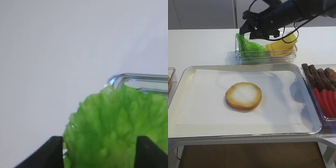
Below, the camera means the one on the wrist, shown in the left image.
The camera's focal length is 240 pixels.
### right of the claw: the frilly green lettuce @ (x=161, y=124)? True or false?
true

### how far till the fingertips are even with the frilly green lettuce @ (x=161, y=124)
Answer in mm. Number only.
38

